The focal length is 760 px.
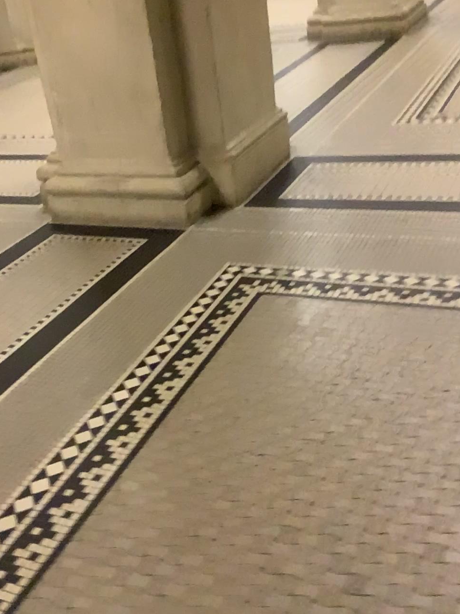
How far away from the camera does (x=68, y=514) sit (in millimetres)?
1692

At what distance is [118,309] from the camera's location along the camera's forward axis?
2563 millimetres

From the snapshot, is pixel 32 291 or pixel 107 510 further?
pixel 32 291

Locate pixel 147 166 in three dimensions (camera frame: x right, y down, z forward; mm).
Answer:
(-349, -592, 3184)

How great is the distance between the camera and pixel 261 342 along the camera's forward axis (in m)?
2.25

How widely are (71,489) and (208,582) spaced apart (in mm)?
444

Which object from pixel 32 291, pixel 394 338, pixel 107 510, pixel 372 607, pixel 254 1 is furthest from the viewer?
pixel 254 1

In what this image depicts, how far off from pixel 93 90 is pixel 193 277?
1000mm

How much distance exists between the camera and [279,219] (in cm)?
312

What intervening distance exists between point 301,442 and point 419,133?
98.6 inches

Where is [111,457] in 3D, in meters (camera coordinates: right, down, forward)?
(-0.29, 0.36, 1.86)

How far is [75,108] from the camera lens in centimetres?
321

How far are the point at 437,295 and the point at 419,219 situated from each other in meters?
0.63

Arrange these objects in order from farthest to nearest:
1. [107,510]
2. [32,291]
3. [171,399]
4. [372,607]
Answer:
[32,291]
[171,399]
[107,510]
[372,607]

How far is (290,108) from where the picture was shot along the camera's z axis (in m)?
4.75

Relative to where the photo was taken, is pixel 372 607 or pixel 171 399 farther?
pixel 171 399

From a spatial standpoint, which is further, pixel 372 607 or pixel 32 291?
pixel 32 291

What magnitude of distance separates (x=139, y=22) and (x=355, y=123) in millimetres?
1682

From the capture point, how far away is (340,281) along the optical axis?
2.52 metres

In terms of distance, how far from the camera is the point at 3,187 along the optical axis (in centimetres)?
409

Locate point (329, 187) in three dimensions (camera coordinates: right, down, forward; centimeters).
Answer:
(44, -53, 338)

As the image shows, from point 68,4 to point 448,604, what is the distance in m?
2.58

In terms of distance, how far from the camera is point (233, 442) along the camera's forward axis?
72.8 inches
